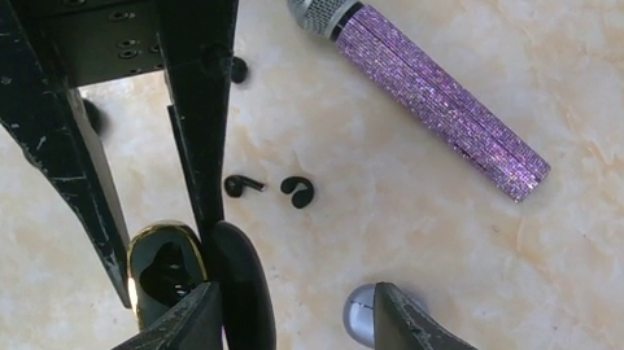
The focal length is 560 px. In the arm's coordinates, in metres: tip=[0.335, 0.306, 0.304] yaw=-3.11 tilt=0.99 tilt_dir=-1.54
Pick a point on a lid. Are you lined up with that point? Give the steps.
Lid: at (244, 310)
Going straight down, the gripper lands at: (305, 286)
Gap right in the image ≈ -0.015 m
Gap up in the image ≈ -0.005 m
Image right, in the arm's axes = (cos(yaw), sin(yaw)) = (cos(-3.11), sin(-3.11)) = (-1.000, -0.032)
Image up, in the arm's axes = (-sin(yaw), cos(yaw)) = (0.032, -1.000)
Move = gap right · image right + gap up · image up = -0.015 · (-1.000, -0.032) + (-0.005) · (0.032, -1.000) = (0.015, 0.005) m
Goal = tip + move = (0.335, 0.306) + (0.015, 0.005) = (0.350, 0.311) m
Distance to move = √(0.015² + 0.005²) = 0.016 m
Lined up (within 0.02 m)? 0.016 < 0.02, so yes
